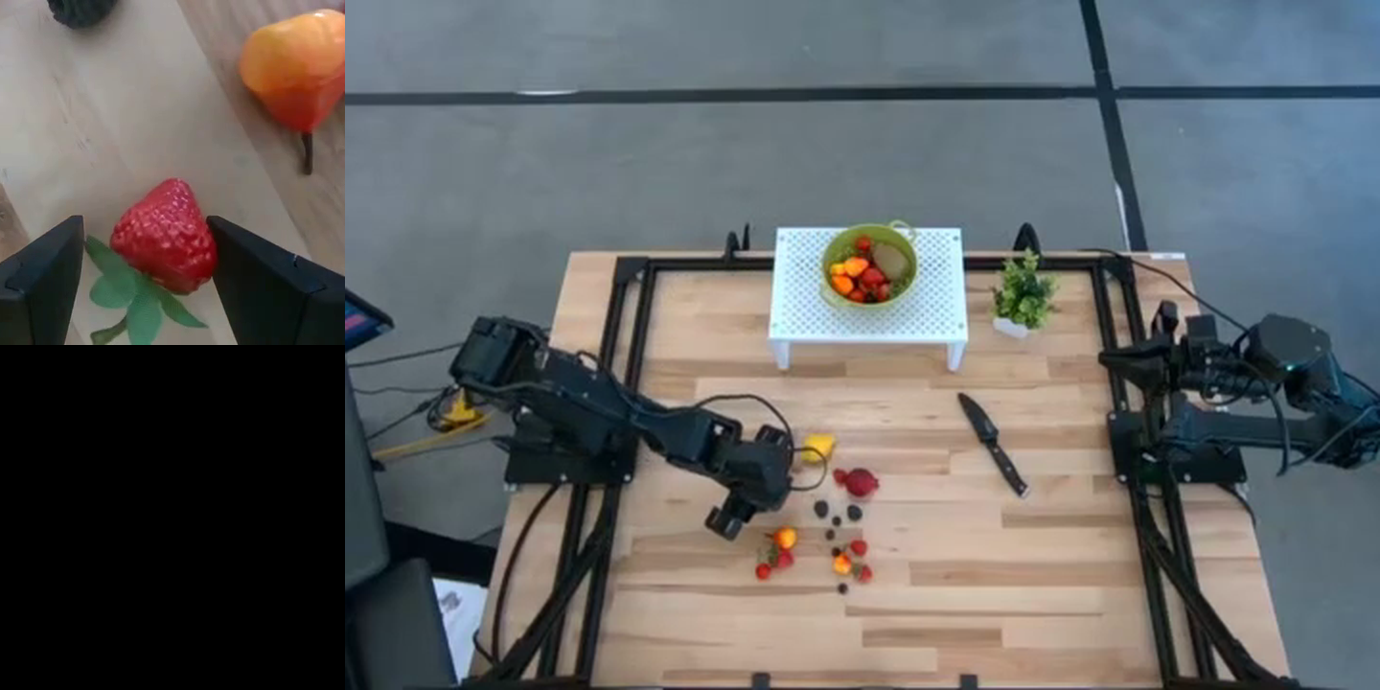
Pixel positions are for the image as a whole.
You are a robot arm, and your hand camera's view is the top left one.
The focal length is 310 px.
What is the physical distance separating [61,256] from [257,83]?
7.4cm

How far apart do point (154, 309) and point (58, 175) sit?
2.30 inches

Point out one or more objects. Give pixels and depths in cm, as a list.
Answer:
- orange-red pear-shaped fruit (302,67): 8.8 cm
- wooden tabletop (102,144): 10.7 cm

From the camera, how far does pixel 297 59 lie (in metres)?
0.088

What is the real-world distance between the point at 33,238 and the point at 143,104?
0.202 feet

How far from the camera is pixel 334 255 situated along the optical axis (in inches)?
4.57

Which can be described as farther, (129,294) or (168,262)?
(129,294)

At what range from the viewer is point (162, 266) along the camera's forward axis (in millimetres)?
86

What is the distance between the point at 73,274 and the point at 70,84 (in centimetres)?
6.5

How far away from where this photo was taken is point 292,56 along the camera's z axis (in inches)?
3.45

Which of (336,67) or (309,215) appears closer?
(336,67)

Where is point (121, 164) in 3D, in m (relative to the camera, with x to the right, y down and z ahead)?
(-0.018, -0.003, 0.108)

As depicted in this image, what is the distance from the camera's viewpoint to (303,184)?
115 mm

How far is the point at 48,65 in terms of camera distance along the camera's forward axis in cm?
10.5

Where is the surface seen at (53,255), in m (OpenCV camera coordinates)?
(-0.028, 0.020, 0.069)

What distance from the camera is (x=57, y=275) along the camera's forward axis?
6.8 cm

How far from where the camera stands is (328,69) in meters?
0.089
